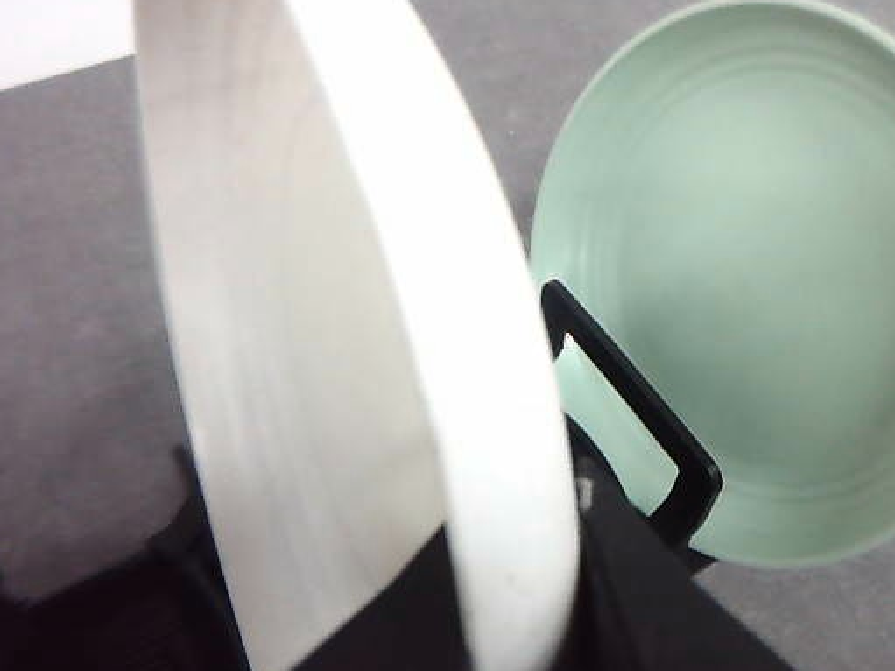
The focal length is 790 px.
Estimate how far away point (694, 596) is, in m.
0.087
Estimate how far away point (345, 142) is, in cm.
7.4
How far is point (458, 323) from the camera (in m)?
0.076
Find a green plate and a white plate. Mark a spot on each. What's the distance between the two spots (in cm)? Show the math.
Green plate: at (782, 267), depth ≈ 29.6 cm
White plate: at (310, 354), depth ≈ 20.0 cm
Offset across the image ≈ 15.0 cm
Depth offset = 29.6 - 20.0 = 9.6 cm
Distance = sqrt(offset across the image^2 + depth offset^2) = sqrt(15.0^2 + 9.6^2) = 17.8 cm
